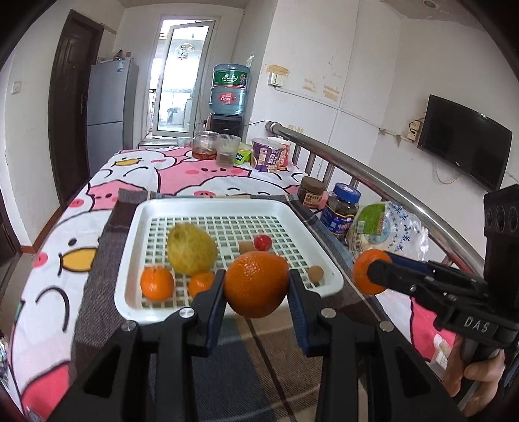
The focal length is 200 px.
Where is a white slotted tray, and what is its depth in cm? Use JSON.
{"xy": [231, 221], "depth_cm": 39.8}
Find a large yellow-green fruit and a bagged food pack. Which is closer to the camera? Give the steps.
Large yellow-green fruit: pixel (191, 249), depth: about 22.9 cm
Bagged food pack: pixel (382, 226), depth: about 32.6 cm
Comparison: 22.9 < 32.6
Answer: large yellow-green fruit
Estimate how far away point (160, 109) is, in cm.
253.0
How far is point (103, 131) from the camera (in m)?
1.590
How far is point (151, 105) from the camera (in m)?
2.425
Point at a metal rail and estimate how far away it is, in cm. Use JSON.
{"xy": [428, 217], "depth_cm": 36.1}
